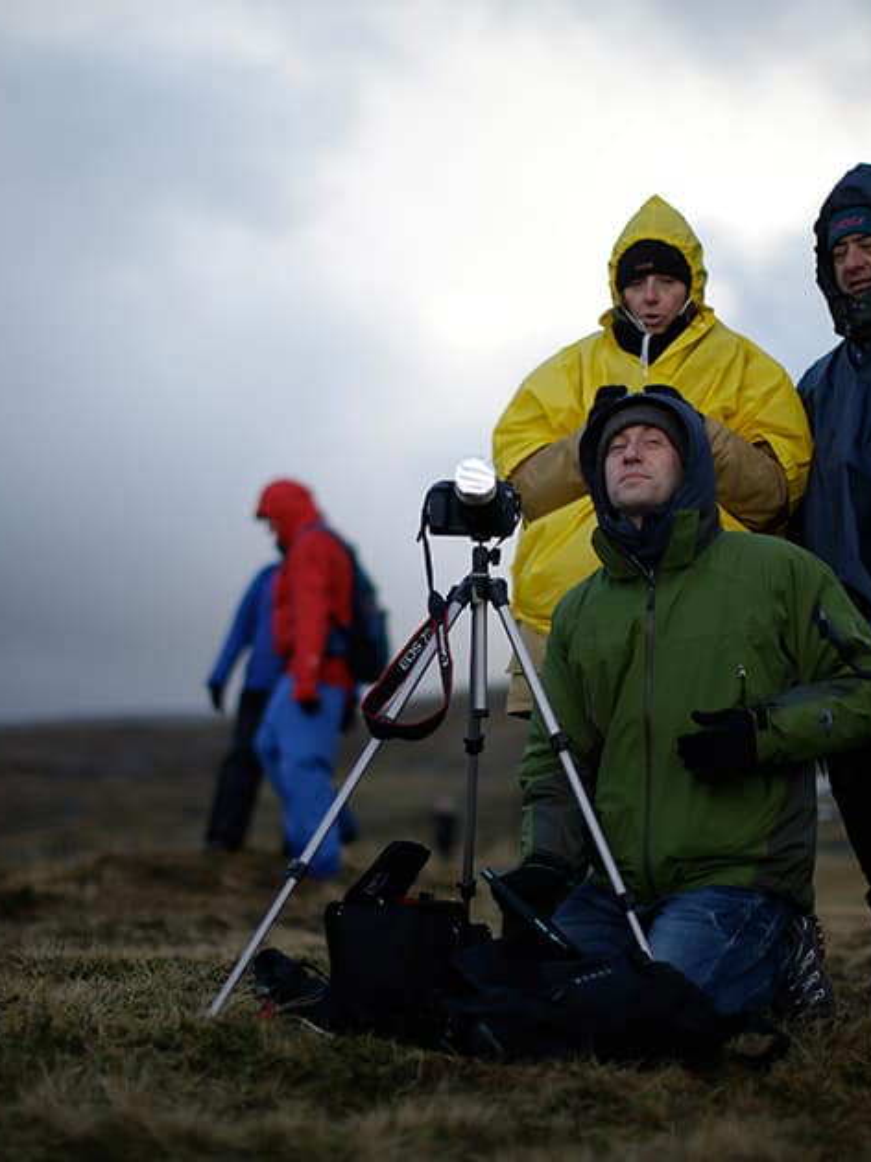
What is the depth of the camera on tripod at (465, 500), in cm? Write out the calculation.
Opposite edges: (421, 508), (521, 508)
Actual size ≈ 31.0 cm
Size in the image = 521 - 421 = 100 px
Focal length ≈ 1410 px
Depth = focal length · actual size / size in the image = 1410 · 31.0 / 100 = 437.1 cm
